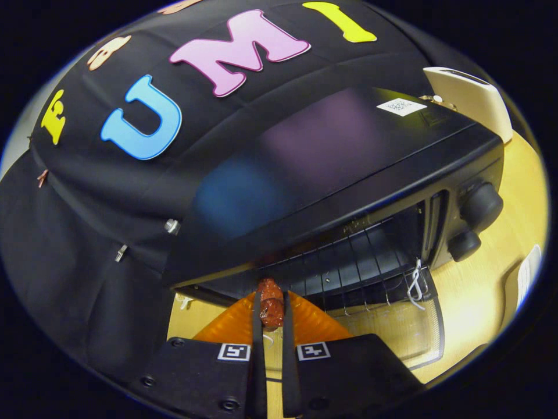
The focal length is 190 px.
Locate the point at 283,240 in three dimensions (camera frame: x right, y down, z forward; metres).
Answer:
(0.003, 0.020, 0.108)

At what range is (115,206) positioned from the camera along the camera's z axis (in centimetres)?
61.6

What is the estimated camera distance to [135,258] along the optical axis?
0.711m

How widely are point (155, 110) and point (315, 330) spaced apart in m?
0.713

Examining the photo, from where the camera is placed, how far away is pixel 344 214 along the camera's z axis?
0.093 meters

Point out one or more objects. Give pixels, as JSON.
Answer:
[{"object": "door", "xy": [410, 328]}, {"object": "light wooden table", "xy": [479, 286]}, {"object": "wire rack", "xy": [357, 262]}, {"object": "food", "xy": [271, 303]}, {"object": "toaster oven", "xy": [334, 169]}]

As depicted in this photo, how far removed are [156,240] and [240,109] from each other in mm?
729

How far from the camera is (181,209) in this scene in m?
0.707

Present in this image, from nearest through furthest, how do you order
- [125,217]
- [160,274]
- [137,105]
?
[137,105] → [125,217] → [160,274]

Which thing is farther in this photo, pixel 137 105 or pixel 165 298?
pixel 165 298

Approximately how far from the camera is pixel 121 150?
50.2 cm

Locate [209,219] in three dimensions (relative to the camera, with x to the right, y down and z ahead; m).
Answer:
(-0.070, 0.011, 0.184)

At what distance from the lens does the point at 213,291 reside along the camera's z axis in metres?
0.207

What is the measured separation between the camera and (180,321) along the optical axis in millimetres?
401

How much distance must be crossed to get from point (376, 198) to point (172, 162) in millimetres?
682

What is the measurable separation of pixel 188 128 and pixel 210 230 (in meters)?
0.526

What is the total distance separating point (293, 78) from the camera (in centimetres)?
43.0
